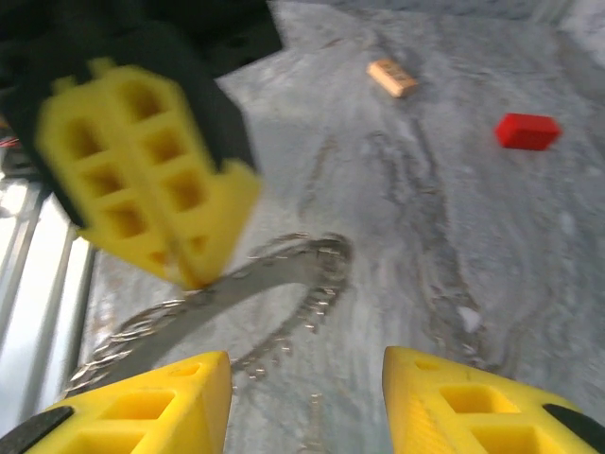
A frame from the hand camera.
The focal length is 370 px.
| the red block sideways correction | 9.9 inches to the right. |
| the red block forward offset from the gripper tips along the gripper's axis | 14.1 inches. |
